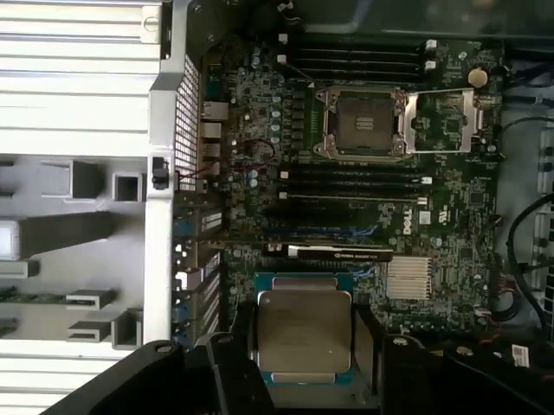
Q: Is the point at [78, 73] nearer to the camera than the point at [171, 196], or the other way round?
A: The point at [171, 196].
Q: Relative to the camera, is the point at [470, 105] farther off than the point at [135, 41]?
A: No.
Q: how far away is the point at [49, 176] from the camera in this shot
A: Approx. 37.3 cm.
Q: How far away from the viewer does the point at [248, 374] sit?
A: Approx. 8.9 cm.
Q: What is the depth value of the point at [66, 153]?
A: Approx. 37.9 cm.
